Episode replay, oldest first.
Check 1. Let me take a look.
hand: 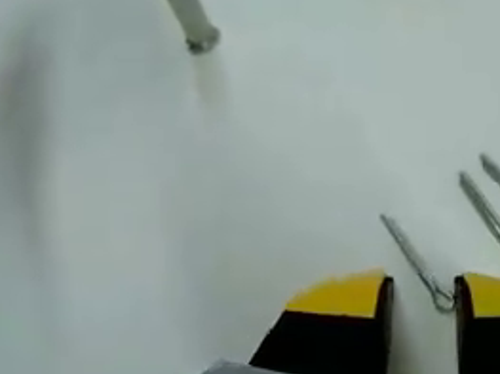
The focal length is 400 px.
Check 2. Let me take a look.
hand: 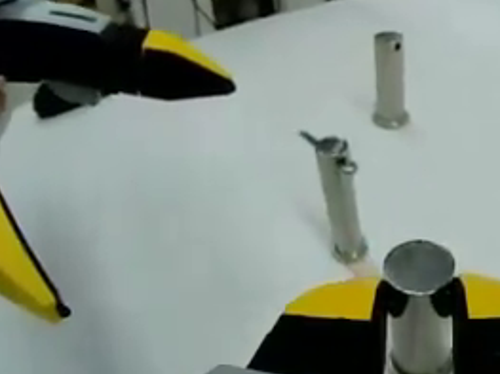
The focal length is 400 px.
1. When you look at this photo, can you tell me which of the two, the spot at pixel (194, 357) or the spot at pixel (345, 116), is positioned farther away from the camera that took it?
the spot at pixel (345, 116)
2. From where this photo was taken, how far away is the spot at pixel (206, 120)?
about 325 mm
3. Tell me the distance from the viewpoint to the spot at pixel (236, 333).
about 171 mm
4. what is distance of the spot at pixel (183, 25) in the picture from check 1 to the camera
about 187 mm
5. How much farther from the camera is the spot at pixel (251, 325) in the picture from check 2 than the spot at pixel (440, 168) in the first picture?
39 mm
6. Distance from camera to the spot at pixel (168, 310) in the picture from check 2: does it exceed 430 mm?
nope
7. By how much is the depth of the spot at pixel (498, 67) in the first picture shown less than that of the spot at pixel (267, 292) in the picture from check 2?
45 mm
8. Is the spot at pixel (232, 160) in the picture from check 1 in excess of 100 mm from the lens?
yep
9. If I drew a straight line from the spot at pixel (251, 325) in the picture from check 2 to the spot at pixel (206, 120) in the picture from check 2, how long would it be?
about 192 mm
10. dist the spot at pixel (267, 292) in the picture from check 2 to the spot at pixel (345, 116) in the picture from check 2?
about 156 mm
